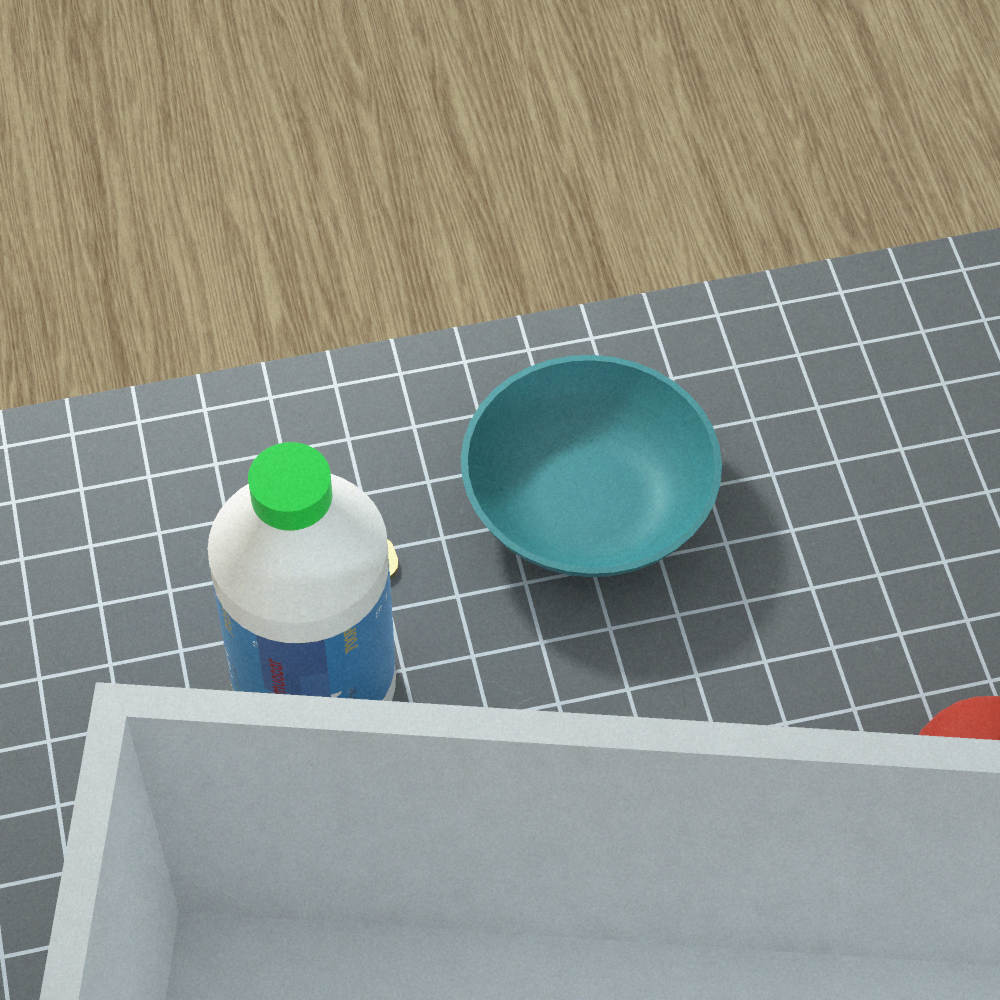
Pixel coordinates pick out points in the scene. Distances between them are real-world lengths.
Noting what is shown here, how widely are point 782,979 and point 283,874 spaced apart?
0.198 metres

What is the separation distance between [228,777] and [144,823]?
0.128 feet

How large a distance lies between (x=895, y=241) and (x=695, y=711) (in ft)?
4.205

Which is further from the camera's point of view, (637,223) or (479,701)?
(637,223)

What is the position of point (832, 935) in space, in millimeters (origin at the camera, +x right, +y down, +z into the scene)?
(127, 167, 926)

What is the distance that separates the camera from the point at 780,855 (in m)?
0.867

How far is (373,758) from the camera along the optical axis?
2.700ft

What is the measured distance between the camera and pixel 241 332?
2.150 meters

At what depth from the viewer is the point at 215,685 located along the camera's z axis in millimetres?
1007

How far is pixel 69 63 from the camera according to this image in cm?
231.9

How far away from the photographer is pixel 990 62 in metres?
2.328

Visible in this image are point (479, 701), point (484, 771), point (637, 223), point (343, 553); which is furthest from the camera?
point (637, 223)

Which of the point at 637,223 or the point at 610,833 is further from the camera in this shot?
the point at 637,223

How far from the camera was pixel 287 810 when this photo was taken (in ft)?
2.833

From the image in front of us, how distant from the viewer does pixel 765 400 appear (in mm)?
1086

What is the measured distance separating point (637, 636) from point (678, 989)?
6.22 inches

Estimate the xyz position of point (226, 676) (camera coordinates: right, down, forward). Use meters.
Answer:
(-0.114, 0.074, 1.009)

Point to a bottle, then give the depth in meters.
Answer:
[303, 582], 0.892 meters
